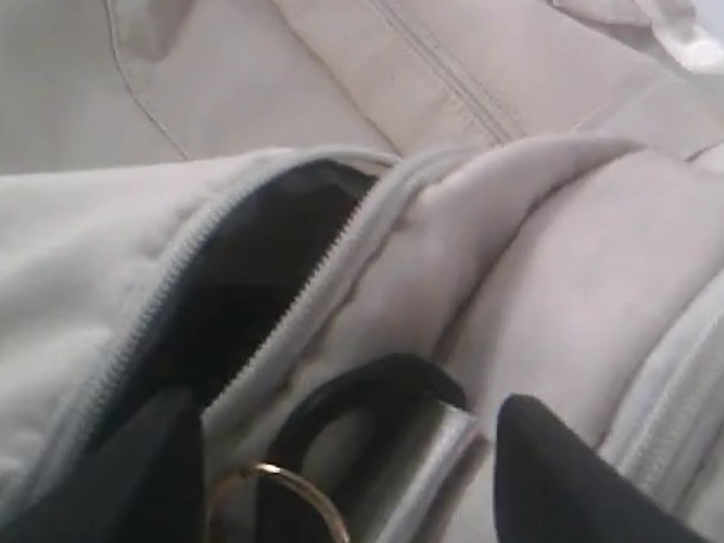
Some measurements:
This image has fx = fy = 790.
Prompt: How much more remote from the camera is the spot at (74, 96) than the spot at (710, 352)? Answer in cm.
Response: 15.1 centimeters

